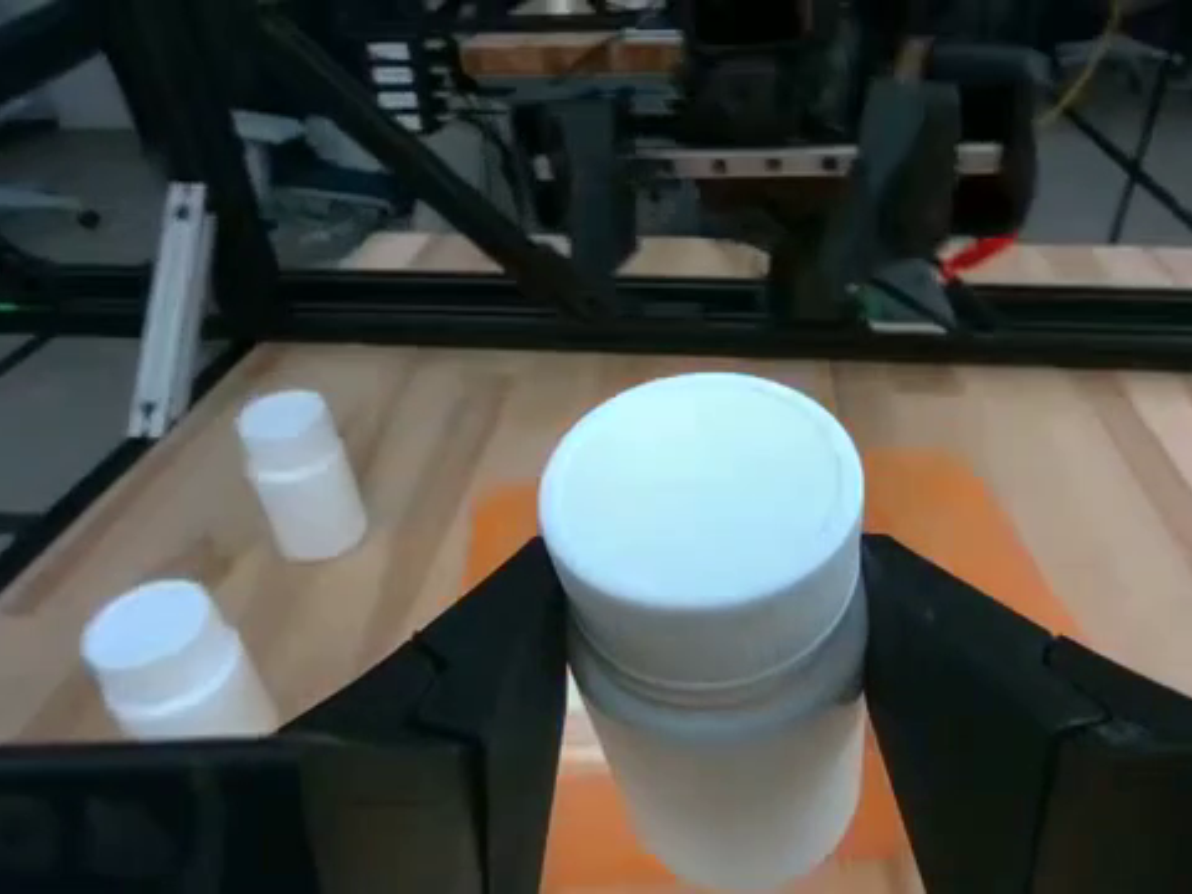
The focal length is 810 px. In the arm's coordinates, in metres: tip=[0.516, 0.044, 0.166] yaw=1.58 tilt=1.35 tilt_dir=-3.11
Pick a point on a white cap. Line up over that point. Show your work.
White cap: pixel (701, 492)
Going straight down, the gripper lands at: (727, 579)
Gap right in the picture ≈ -0.003 m
Gap up in the picture ≈ 0.001 m
Picture right, in the arm's axes = (cos(yaw), sin(yaw)) = (cos(1.58), sin(1.58)) = (-0.009, 1.000)
Picture up, in the arm's axes = (-sin(yaw), cos(yaw)) = (-1.000, -0.009)
Move = gap right × picture right + gap up × picture up = -0.003 × (-0.009, 1.000) + 0.001 × (-1.000, -0.009) = (-0.001, -0.003) m
Target = tip + move = (0.516, 0.044) + (-0.001, -0.003) = (0.515, 0.041) m
Distance to move = √((-0.001)² + (-0.003)²) = 0.003 m
Lined up already (within 0.02 m)? 0.003 < 0.02, so yes
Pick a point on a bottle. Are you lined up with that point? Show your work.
Bottle: pixel (299, 468)
Going straight down, the gripper lands at: (727, 579)
Gap right in the picture ≈ -0.165 m
Gap up in the picture ≈ 0.194 m
Picture right, in the arm's axes = (cos(yaw), sin(yaw)) = (cos(1.58), sin(1.58)) = (-0.009, 1.000)
Picture up, in the arm's axes = (-sin(yaw), cos(yaw)) = (-1.000, -0.009)
Move = gap right × picture right + gap up × picture up = -0.165 × (-0.009, 1.000) + 0.194 × (-1.000, -0.009) = (-0.193, -0.167) m
Target = tip + move = (0.516, 0.044) + (-0.193, -0.167) = (0.323, -0.123) m
Distance to move = √((-0.193)² + (-0.167)²) = 0.255 m
Lined up (within 0.02 m)? 0.255 ≥ 0.02, so no
